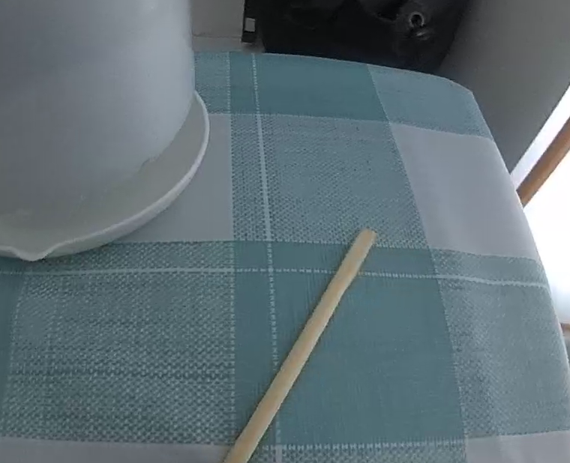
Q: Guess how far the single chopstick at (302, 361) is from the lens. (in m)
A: 0.132
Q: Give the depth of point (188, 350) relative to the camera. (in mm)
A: 130
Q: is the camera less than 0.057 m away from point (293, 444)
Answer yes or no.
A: No.
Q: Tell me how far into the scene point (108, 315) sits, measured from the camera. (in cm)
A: 13.3
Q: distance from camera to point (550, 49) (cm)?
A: 27.2
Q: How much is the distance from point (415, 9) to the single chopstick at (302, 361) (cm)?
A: 33.5
